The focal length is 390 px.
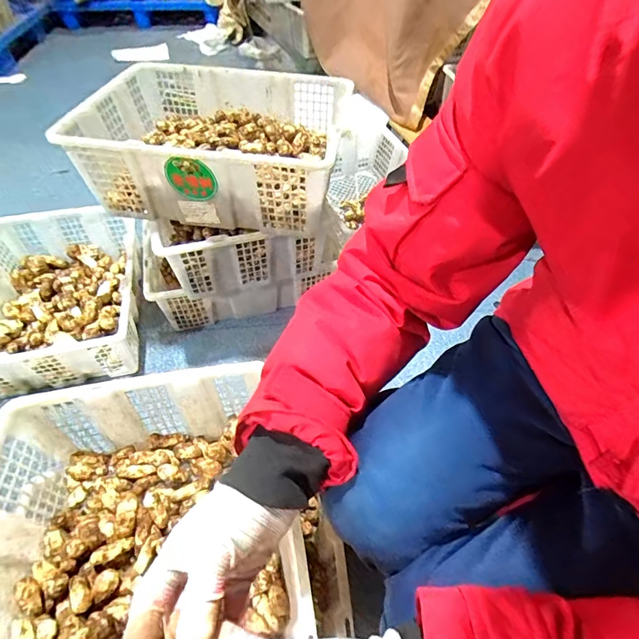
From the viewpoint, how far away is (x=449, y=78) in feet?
4.172

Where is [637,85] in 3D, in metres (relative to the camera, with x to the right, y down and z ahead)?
(0.131, -0.096, 0.162)

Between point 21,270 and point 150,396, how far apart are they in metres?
0.710

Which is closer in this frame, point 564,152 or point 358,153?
point 564,152

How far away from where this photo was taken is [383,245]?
346 millimetres

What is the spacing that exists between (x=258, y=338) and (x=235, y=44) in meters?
1.761

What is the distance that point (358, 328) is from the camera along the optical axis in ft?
1.178

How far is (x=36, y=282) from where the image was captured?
0.988 metres

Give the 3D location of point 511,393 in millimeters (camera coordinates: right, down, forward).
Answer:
(177, 68, 363)

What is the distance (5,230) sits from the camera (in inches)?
39.19

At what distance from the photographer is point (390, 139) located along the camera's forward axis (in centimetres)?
138.0

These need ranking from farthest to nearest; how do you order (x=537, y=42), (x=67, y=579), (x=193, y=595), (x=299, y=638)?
(x=67, y=579), (x=299, y=638), (x=193, y=595), (x=537, y=42)

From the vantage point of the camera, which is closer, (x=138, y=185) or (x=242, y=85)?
(x=138, y=185)

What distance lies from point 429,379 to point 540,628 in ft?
0.664

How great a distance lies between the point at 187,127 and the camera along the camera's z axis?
0.828m

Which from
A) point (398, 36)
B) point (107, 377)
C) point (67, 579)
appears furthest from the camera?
point (398, 36)

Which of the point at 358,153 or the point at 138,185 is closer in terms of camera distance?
the point at 138,185

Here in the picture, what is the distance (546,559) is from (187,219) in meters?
0.700

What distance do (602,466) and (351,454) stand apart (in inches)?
8.31

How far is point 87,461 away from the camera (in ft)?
1.936

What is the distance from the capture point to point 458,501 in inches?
12.79

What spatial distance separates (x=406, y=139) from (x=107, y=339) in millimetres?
1113

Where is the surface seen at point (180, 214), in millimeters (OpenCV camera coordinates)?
(-254, -192, 720)
